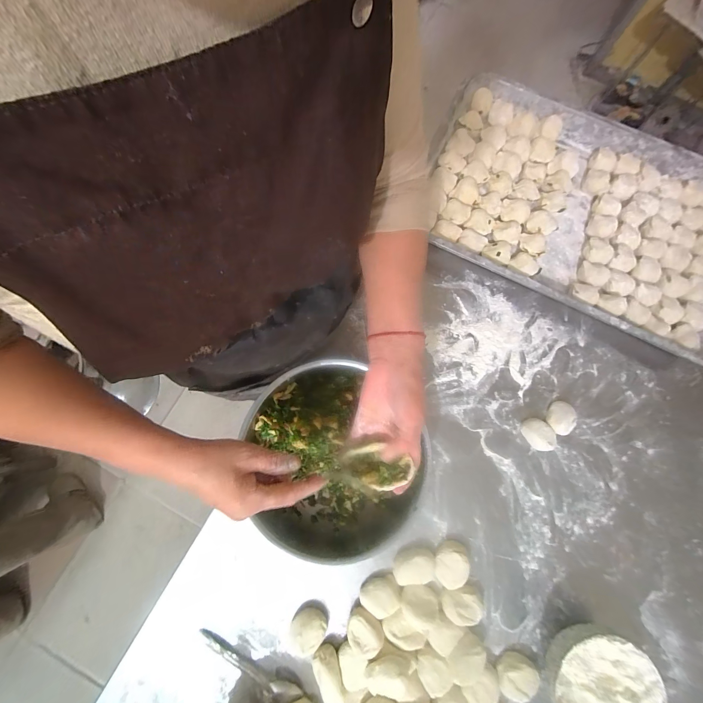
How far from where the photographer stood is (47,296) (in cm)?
15.1

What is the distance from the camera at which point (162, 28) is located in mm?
115

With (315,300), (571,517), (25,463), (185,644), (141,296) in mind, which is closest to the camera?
(141,296)

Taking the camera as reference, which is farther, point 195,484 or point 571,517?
point 571,517

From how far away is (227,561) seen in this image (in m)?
0.451

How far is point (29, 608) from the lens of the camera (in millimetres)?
1025

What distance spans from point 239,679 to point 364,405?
1.460ft

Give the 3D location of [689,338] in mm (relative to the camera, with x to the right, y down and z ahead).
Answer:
(548, -22, 483)

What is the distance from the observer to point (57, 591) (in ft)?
3.436

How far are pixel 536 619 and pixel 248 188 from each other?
648 millimetres

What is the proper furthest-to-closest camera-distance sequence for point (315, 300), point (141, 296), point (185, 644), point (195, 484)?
point (185, 644)
point (315, 300)
point (195, 484)
point (141, 296)

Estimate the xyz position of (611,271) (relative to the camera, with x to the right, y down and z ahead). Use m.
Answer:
(0.448, -0.138, 0.513)

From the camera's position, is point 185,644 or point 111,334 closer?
point 111,334

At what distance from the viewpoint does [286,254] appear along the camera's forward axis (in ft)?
0.689

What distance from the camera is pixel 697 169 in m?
0.559

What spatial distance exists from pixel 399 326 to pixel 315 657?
18.37 inches

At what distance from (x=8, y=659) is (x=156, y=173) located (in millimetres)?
1799

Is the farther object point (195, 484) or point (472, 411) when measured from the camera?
point (472, 411)

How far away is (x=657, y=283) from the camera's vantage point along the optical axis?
1.717ft

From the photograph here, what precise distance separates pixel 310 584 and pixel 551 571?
36.4 centimetres

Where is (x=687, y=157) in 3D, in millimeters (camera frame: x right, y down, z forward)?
(634, -366, 561)

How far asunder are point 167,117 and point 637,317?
2.182 ft

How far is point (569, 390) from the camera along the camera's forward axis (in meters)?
0.499
